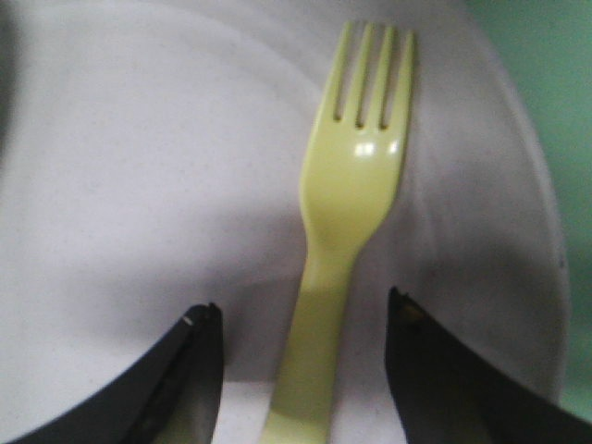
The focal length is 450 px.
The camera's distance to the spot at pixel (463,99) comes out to 10.4 cm.
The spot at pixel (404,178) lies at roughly 12.0 cm from the camera.
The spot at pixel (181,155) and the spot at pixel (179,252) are 2.7 cm apart.
